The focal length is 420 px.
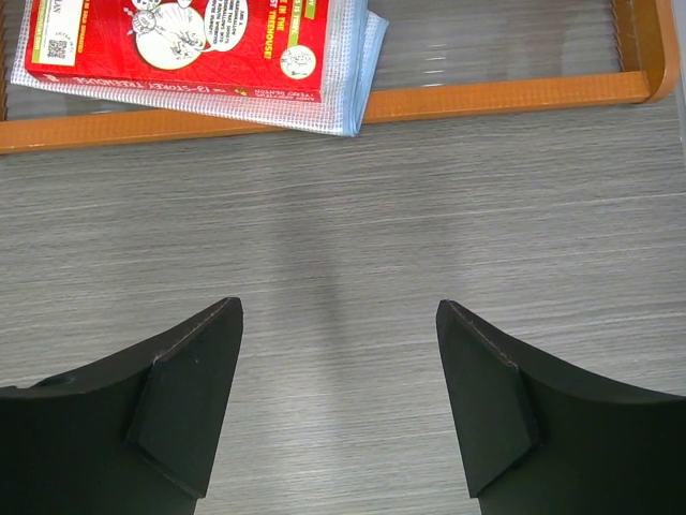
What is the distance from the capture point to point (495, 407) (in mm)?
92

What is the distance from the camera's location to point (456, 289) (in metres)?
0.303

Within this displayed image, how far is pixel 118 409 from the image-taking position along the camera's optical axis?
2.74 inches

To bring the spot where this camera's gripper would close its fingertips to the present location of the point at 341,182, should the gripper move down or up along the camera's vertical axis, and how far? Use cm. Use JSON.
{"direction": "up", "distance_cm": 7.2}

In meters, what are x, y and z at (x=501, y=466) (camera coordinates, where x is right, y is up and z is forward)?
(0.033, -0.044, 0.088)

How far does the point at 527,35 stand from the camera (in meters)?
0.318

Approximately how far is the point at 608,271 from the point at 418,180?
0.155 metres

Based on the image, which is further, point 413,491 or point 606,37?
point 606,37

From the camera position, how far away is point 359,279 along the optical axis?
11.88 inches

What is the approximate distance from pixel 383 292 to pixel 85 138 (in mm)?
231

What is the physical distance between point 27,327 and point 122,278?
7.5 centimetres

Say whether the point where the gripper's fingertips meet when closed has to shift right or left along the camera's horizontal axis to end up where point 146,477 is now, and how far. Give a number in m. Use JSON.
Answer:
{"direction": "left", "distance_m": 0.035}

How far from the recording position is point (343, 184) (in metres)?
0.307

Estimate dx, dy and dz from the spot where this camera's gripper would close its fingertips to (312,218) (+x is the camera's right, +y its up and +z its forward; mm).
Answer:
(-21, 46, 155)

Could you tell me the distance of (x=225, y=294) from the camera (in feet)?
0.982

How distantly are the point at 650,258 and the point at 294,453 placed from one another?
295mm

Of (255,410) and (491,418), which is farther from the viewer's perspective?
(255,410)

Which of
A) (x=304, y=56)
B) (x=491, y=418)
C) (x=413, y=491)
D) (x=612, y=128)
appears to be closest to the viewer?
(x=491, y=418)

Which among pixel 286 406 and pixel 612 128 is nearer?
pixel 286 406

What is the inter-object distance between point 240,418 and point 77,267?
159 mm

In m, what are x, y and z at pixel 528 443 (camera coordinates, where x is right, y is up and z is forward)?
(0.033, -0.034, 0.075)

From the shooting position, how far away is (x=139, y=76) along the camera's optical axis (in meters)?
0.272

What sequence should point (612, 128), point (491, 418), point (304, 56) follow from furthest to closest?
point (612, 128) > point (304, 56) > point (491, 418)

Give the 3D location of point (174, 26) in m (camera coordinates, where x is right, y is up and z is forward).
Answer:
(-0.112, 0.151, 0.272)

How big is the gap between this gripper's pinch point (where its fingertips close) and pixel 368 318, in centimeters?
15.4

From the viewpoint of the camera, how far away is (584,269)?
305mm

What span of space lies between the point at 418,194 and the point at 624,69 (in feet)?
0.602
